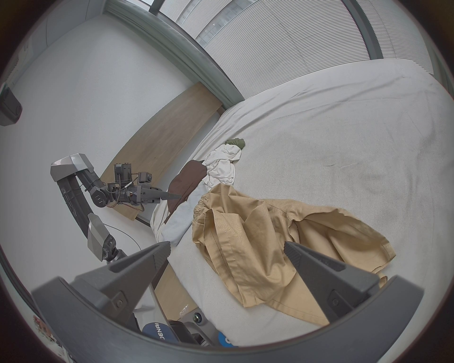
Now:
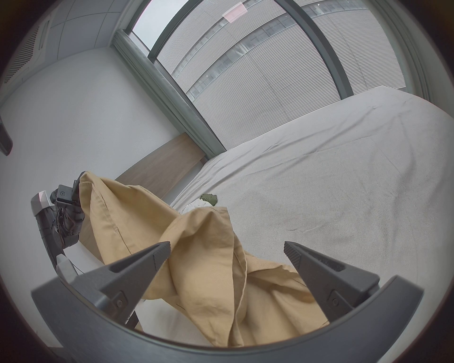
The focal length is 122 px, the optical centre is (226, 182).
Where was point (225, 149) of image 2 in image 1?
[243, 98]
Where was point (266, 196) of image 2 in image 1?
[300, 136]
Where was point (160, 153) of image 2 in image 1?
[176, 105]
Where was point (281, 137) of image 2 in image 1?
[308, 85]
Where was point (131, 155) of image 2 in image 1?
[145, 110]
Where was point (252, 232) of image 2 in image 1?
[288, 168]
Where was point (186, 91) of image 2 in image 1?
[195, 38]
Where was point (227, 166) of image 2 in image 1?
[250, 112]
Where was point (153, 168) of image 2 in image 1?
[170, 120]
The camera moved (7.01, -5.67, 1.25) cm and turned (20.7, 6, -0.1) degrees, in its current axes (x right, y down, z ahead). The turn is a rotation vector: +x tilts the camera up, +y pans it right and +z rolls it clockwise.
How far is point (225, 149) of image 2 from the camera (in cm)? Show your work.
Match in image 1: (243, 98)
Lens distortion: too large to triangulate
Depth ≈ 141.3 cm
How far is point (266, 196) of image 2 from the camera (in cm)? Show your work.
Match in image 1: (300, 136)
Lens distortion: too large to triangulate
Depth ≈ 39.3 cm
